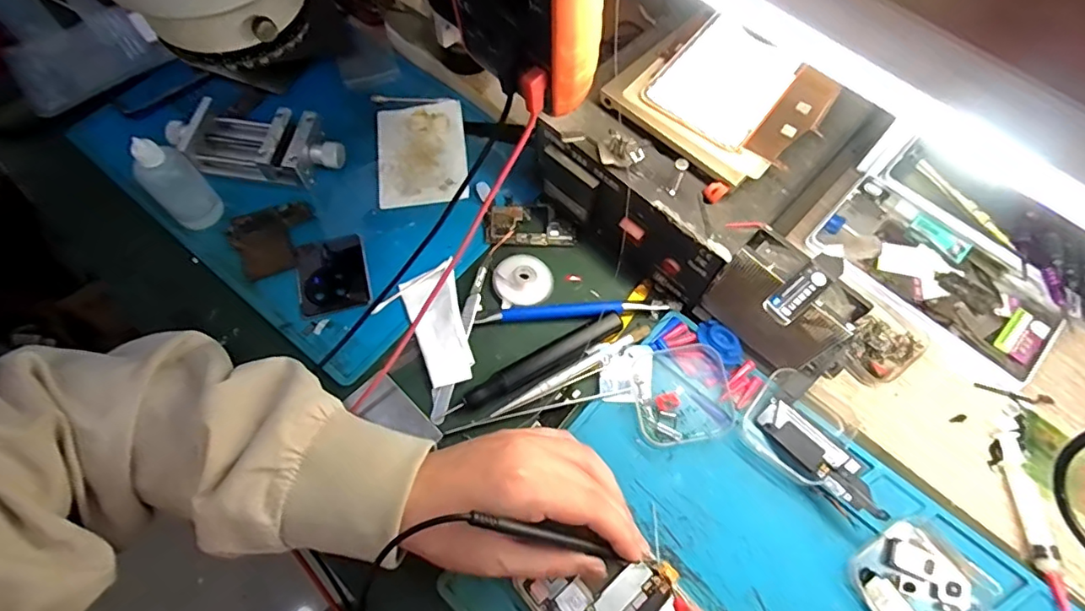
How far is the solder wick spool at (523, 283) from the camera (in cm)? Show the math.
Opposite edges: (491, 280), (554, 280)
Real size across the line of sight ≈ 4.8 cm
Apparent size = 554 - 491 = 63 px
Focal length ≈ 550 px
Depth = focal length · real size / apparent size = 550 · 4.8 / 63 = 41.9 cm
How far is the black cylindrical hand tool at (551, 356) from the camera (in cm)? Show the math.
Opposite edges: (462, 406), (620, 320)
Real size across the line of sight ≈ 12.7 cm
Apparent size = √((620 - 462)² + (406 - 320)²) = 180 px
Depth = focal length · real size / apparent size = 550 · 12.7 / 180 = 38.8 cm
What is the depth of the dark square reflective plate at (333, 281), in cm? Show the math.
Opposite edges: (324, 241), (338, 311)
Real size across the line of sight ≈ 5.4 cm
Apparent size = √((338 - 324)² + (311 - 241)²) = 71 px
Depth = focal length · real size / apparent size = 550 · 5.4 / 71 = 41.8 cm
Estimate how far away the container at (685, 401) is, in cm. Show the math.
Opposite edges: (688, 344), (687, 443)
Real size across the line of sight ≈ 6.8 cm
Apparent size = √((688 - 687)² + (443 - 344)²) = 99 px
Depth = focal length · real size / apparent size = 550 · 6.8 / 99 = 37.8 cm
